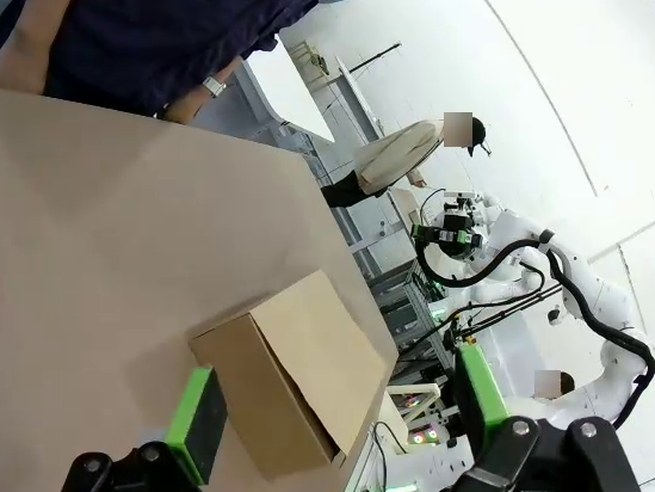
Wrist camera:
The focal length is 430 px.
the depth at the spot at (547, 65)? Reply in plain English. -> The depth at the spot at (547, 65) is 3.53 meters.
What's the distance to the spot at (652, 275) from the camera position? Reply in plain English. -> The image puts the spot at (652, 275) at a depth of 3.36 meters.
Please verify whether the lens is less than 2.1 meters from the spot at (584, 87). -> no
